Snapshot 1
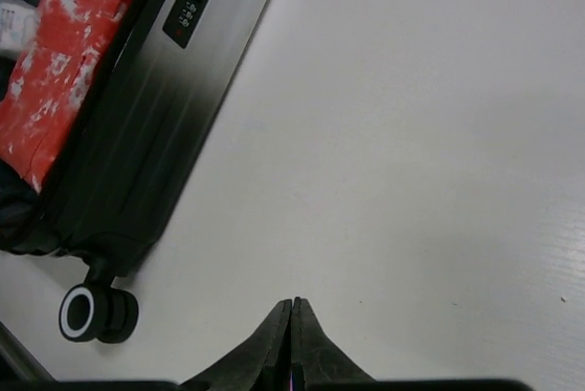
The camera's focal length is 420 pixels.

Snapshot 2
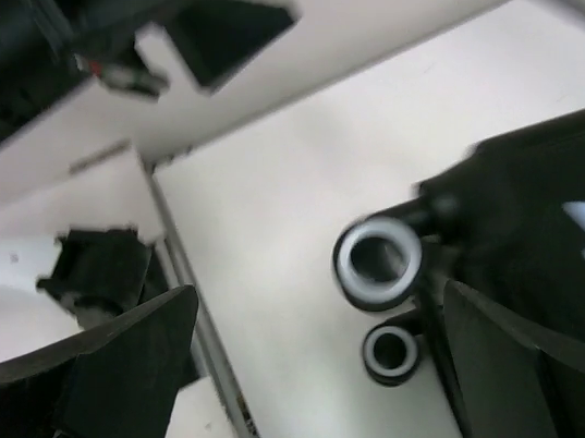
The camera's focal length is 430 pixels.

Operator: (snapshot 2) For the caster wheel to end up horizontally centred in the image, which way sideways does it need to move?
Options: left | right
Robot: left
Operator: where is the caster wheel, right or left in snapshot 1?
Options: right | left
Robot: left
